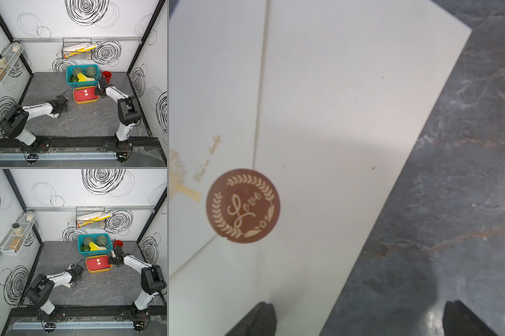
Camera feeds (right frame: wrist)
### What's the sideways correction so the jaws line up with the round brown seal at column 243, row 206, in m?
0.048 m left.

### How much more forward travel do the fingers need to be level with the round brown seal at column 243, row 206, in m?
0.017 m.

